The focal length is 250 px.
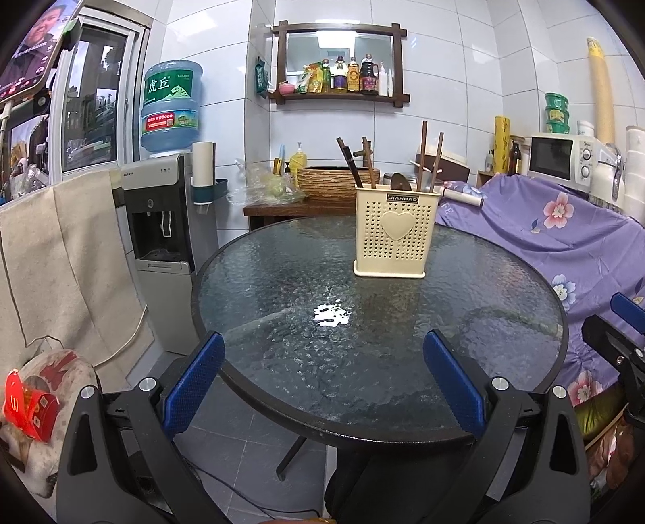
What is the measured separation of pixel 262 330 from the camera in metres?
0.305

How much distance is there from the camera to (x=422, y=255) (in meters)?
0.414

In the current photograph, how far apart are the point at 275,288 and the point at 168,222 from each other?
685 millimetres

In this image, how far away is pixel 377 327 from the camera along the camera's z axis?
314mm

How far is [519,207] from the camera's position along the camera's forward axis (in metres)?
0.837

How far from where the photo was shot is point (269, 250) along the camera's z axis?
554 mm

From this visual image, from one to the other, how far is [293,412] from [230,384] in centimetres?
8.1

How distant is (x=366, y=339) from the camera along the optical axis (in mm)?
291

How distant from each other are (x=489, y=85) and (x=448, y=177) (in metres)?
0.847

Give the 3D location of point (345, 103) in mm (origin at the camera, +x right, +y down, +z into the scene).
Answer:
(132, -876, 1184)

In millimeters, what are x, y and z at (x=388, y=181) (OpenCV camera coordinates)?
(281, -334, 998)

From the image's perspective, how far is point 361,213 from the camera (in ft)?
1.288

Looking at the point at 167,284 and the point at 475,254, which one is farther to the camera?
the point at 167,284

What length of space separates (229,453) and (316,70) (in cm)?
178.8

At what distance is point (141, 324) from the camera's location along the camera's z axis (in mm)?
907

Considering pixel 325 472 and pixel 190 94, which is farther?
pixel 190 94

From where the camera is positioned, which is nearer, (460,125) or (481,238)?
(481,238)
